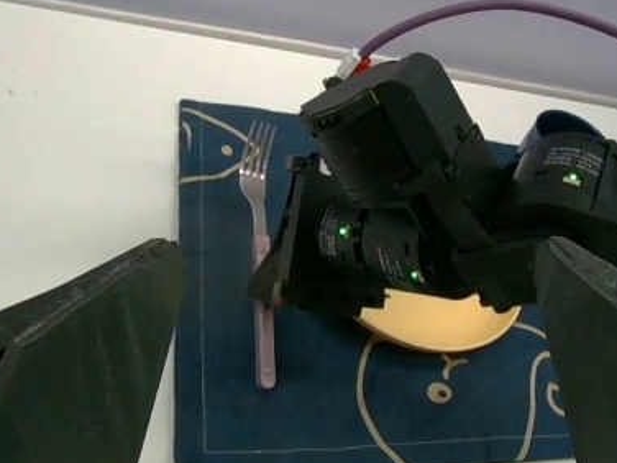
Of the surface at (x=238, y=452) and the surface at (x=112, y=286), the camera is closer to the surface at (x=112, y=286).
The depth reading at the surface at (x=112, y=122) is 23.3 in.
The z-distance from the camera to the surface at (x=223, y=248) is 20.8 in.
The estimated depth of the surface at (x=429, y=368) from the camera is 19.9 in.
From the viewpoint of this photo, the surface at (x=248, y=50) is 28.3 in away.
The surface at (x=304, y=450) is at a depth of 17.3 in.
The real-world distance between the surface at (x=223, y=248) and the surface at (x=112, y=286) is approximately 16.2 in.
